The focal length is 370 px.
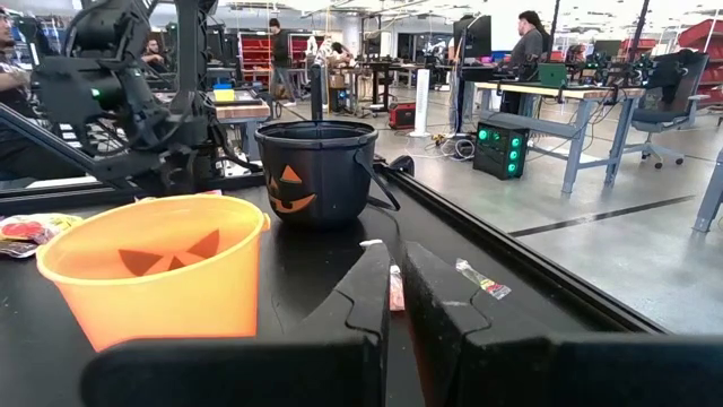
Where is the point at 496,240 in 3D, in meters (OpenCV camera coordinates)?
(0.180, 0.050, 0.480)

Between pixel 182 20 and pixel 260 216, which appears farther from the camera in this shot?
pixel 182 20

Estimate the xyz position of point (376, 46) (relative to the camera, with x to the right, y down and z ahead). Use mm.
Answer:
(247, -2138, 5053)

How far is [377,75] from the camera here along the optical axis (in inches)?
204.72

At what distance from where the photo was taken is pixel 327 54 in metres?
4.947

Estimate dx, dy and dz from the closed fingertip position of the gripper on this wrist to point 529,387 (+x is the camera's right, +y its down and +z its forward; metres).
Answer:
(0.010, 0.004, -0.065)

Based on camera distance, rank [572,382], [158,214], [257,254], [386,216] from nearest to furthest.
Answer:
[572,382] < [257,254] < [158,214] < [386,216]

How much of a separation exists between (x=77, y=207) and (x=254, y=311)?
1.670ft

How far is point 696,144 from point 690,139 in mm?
269

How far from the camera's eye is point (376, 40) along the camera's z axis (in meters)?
5.011

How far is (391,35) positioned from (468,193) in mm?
3025

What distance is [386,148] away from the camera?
14.310 ft

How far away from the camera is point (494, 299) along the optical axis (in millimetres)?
70

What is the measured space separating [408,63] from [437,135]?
4.021 ft

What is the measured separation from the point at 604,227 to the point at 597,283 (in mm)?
753

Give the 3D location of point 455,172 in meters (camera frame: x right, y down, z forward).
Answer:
(0.929, -0.285, 3.523)

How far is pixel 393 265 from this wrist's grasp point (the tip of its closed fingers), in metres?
0.325

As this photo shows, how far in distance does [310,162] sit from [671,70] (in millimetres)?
3097

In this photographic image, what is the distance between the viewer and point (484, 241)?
19.47 inches

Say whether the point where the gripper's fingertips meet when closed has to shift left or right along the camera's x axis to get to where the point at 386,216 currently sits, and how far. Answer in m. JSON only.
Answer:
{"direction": "right", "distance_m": 0.033}

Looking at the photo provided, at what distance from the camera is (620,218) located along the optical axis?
100.04 inches

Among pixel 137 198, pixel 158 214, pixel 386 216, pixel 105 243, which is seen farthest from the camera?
pixel 137 198

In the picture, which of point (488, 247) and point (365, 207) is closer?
point (488, 247)

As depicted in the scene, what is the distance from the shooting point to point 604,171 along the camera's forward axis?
137.41 inches

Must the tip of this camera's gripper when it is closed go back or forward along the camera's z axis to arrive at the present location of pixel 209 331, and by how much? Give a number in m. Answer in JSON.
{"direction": "forward", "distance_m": 0.140}

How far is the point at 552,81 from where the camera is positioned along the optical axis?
2.467 m

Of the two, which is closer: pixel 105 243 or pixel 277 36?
pixel 105 243
